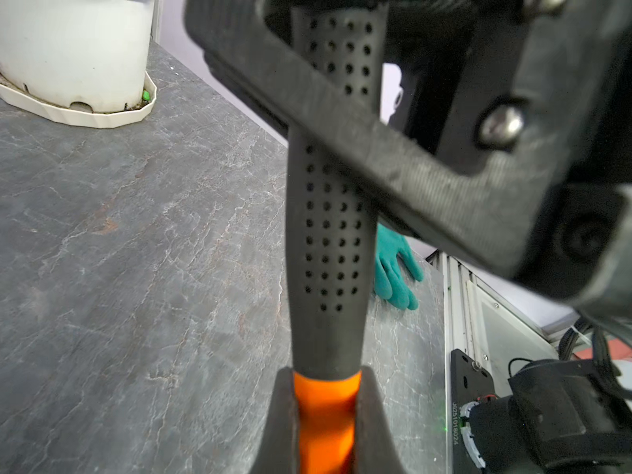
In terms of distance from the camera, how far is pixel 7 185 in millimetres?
223

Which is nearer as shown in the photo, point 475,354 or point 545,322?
point 475,354

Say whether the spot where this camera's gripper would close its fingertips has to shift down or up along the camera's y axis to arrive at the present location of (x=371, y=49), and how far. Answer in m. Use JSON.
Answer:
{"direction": "up", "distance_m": 0.083}

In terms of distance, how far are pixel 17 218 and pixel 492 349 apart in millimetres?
599

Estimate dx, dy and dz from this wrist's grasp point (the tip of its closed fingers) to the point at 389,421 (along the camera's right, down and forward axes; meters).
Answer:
(0.074, 0.125, 0.175)

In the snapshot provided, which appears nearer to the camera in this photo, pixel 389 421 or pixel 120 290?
pixel 120 290

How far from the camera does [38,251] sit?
208 millimetres

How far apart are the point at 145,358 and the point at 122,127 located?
0.261 metres

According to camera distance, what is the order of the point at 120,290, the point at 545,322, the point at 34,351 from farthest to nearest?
the point at 545,322 > the point at 120,290 > the point at 34,351

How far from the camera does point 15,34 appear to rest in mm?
234

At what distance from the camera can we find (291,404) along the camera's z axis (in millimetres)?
76

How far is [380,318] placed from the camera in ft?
1.145

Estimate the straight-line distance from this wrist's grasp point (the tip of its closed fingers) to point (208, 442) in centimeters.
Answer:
15.2

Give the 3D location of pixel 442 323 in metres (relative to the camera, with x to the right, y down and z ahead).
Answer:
(0.192, 0.123, 0.407)

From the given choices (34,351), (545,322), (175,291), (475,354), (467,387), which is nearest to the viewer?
(34,351)

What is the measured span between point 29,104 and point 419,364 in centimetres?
50.1

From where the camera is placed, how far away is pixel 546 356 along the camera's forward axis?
0.509 meters

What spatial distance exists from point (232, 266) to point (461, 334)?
0.360m

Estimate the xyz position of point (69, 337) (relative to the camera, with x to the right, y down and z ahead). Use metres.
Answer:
(-0.173, 0.066, 0.188)

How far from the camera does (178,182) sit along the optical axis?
0.314 metres

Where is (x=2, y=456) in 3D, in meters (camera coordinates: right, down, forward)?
(-0.171, 0.112, 0.147)

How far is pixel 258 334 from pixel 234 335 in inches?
0.91

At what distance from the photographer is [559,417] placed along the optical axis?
229 mm

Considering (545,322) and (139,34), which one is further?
(545,322)

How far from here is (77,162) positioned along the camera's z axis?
266 millimetres

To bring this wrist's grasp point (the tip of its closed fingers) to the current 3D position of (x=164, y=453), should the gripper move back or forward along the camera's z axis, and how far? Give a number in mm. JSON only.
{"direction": "forward", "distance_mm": 82}

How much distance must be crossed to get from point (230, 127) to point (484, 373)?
20.26 inches
